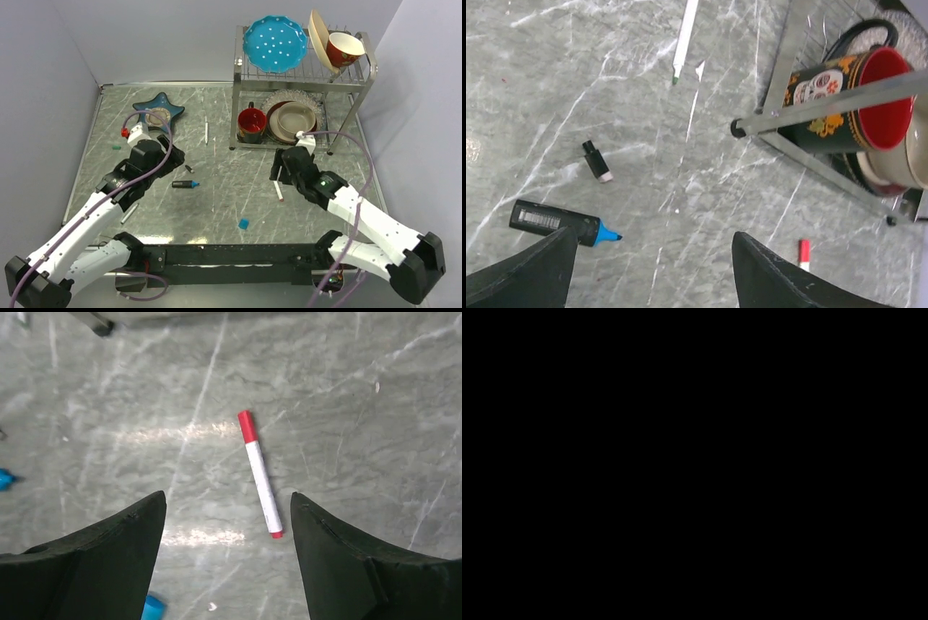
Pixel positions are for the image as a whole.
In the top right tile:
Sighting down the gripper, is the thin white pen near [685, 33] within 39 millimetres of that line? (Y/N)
N

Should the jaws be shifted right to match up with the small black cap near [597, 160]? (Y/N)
N

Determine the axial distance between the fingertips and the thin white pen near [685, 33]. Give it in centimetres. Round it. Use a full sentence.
Looking down the gripper's axis, the fingertips are behind the thin white pen near [685, 33] by 29 centimetres.

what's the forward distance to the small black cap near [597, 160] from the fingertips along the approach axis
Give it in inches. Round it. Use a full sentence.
Only counting the approach direction, the small black cap near [597, 160] is forward of the fingertip plane by 6 inches.

